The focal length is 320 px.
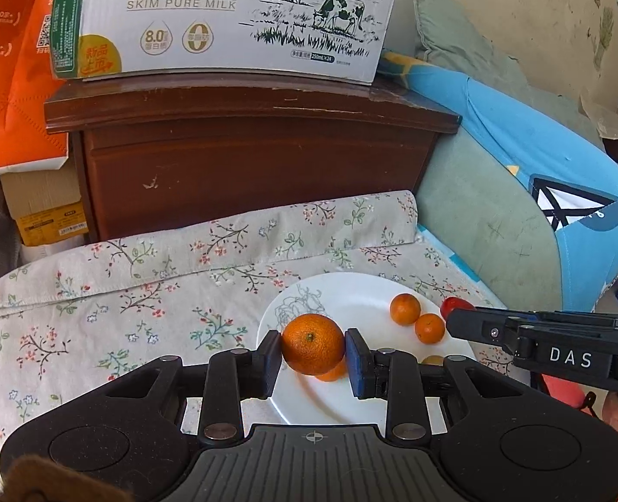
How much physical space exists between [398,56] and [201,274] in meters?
0.502

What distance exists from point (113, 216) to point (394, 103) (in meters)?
0.323

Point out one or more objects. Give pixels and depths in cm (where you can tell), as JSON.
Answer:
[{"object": "red fruit", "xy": [453, 305]}, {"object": "milk box", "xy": [228, 17], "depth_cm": 24.8}]

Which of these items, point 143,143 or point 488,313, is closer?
point 488,313

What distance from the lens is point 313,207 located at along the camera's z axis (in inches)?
14.31

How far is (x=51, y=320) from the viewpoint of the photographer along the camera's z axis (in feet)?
0.716

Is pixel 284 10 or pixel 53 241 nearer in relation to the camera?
pixel 284 10

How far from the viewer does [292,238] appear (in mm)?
355

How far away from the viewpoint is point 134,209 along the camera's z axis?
0.940 feet

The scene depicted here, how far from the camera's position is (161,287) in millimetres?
288

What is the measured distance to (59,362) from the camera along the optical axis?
0.194 m

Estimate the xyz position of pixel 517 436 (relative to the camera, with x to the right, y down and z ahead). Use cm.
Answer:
(4.4, 3.9, 5.0)

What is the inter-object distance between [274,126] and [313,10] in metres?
0.145

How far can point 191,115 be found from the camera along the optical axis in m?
0.244

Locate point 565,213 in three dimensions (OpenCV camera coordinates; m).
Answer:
(0.297, -0.046, 0.287)

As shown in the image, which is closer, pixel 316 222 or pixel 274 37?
pixel 274 37

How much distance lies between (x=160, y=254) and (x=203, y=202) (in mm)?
72

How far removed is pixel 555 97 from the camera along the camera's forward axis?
0.880 metres
